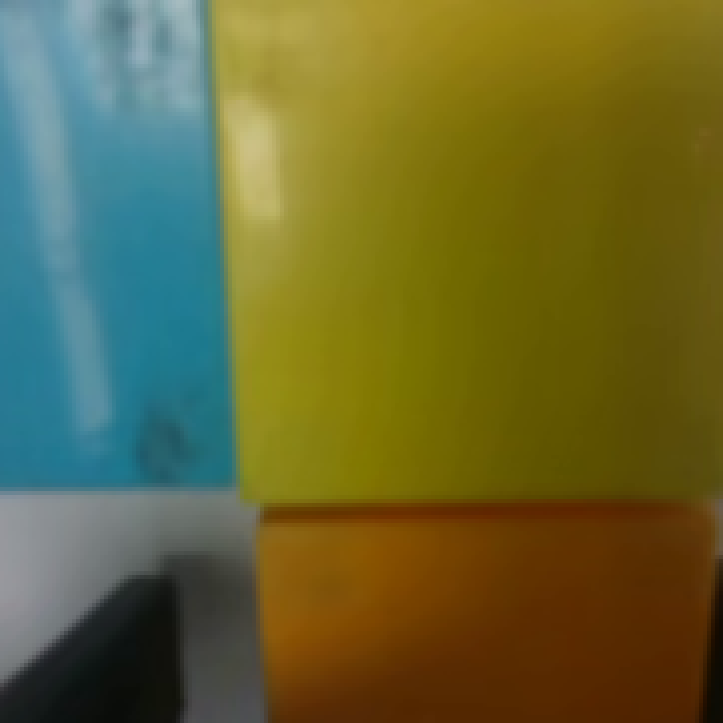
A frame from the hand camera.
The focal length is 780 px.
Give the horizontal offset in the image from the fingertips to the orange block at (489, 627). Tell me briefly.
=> Close to 0.6 centimeters to the right.
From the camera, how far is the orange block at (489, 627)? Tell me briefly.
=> Roughly 9.0 centimeters from the viewpoint.
